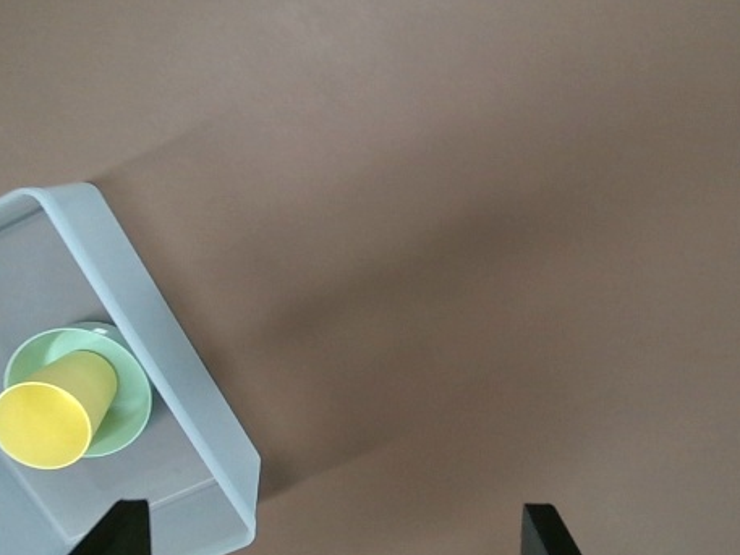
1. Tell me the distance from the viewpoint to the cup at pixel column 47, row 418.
477 mm
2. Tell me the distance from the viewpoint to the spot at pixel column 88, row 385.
505 mm
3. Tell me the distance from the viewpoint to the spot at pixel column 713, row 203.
534 mm
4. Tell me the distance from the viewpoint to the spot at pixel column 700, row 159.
522 mm
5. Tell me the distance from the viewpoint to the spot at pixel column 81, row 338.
549 mm
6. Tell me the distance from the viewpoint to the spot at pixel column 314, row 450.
599 mm
